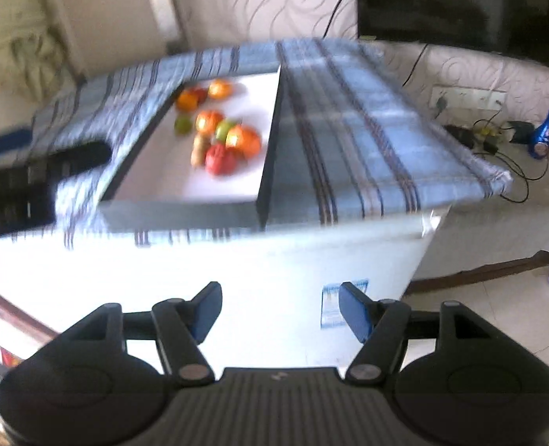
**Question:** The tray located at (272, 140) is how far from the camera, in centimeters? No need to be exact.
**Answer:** 30 centimeters

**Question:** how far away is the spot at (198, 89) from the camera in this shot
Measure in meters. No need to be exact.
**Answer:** 0.44 meters

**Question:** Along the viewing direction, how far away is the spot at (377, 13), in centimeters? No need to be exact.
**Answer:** 56 centimeters

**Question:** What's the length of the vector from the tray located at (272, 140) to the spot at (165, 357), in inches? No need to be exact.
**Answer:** 11 inches

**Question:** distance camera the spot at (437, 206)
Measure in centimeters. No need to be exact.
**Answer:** 27 centimeters

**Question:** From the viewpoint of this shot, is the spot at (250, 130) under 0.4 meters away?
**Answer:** Yes

